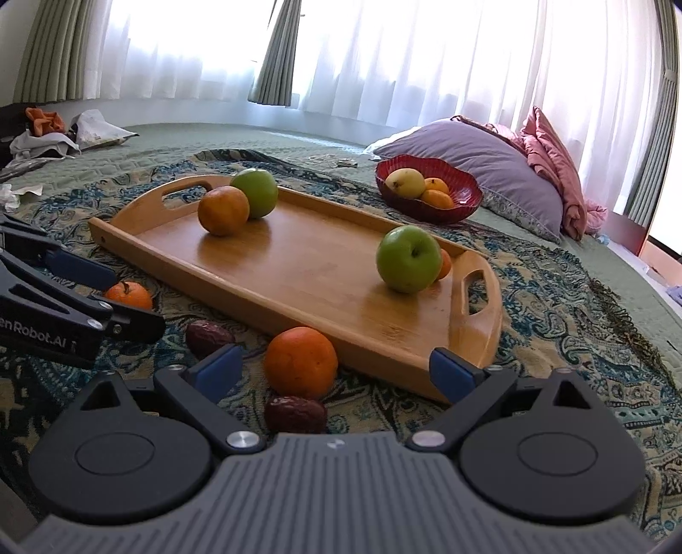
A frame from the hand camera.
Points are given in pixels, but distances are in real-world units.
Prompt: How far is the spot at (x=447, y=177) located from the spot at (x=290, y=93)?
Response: 138.3 cm

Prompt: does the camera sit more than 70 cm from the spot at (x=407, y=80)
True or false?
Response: True

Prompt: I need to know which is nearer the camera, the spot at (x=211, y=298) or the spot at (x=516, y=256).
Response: The spot at (x=211, y=298)

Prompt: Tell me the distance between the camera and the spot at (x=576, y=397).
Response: 6.4 cm

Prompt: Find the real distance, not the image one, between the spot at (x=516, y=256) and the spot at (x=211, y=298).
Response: 44.3 cm

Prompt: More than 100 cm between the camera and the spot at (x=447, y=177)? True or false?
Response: False

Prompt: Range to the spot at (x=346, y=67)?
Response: 152.3 cm

